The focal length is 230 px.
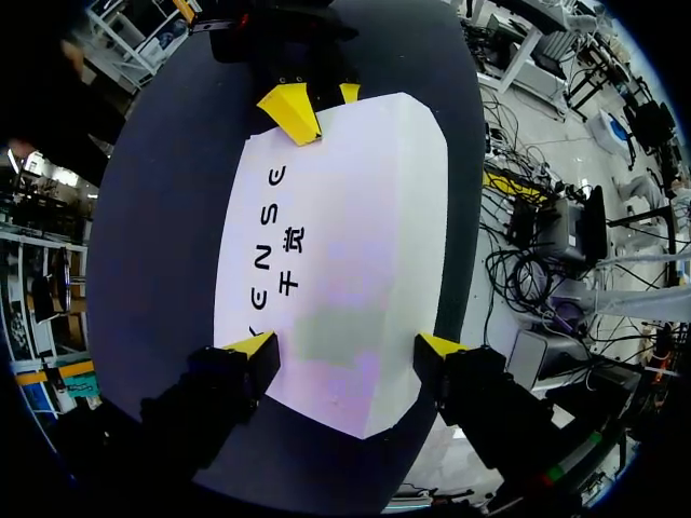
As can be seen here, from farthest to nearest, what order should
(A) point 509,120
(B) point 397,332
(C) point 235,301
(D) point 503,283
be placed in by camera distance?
(A) point 509,120
(D) point 503,283
(C) point 235,301
(B) point 397,332

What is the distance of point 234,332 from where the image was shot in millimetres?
139

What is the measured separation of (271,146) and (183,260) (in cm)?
16.5

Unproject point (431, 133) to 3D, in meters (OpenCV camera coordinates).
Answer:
(0.051, -0.073, 0.119)

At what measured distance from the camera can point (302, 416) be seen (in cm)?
18.0

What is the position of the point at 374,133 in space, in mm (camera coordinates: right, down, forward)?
(14, -62, 106)

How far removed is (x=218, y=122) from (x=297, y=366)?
28.6 centimetres

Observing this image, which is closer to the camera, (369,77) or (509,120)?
(369,77)

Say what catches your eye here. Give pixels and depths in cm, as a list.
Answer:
- white box (346,239): 10.5 cm

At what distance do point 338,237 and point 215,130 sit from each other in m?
0.244

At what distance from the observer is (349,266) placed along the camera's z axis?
0.102 meters

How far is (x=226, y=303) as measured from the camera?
147 millimetres

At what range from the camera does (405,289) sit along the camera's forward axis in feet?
0.326

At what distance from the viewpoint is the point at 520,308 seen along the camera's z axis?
73.6 cm

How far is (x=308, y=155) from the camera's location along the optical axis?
5.08 inches

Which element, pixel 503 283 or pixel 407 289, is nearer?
pixel 407 289

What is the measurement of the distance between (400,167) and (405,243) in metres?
0.035

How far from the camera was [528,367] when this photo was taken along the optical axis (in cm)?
59.4
